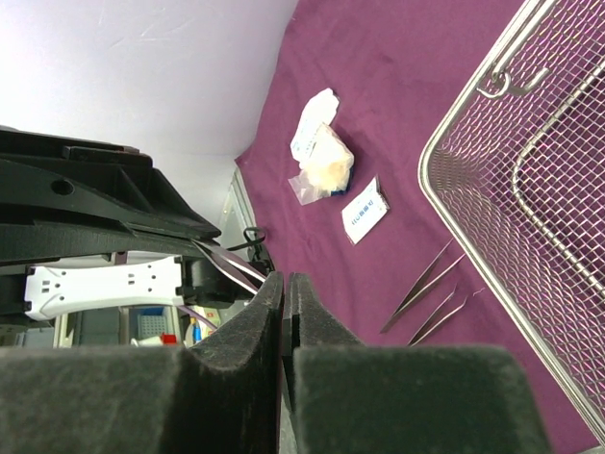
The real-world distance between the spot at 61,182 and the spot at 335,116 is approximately 34.3 centimeters.
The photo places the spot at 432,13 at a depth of 33.8 centimeters.
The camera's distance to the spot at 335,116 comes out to 47.1 centimeters.
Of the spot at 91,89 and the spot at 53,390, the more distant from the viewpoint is the spot at 91,89.
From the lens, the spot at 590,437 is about 21.6 centimeters away.
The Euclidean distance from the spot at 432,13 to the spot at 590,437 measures 34.1 centimeters.
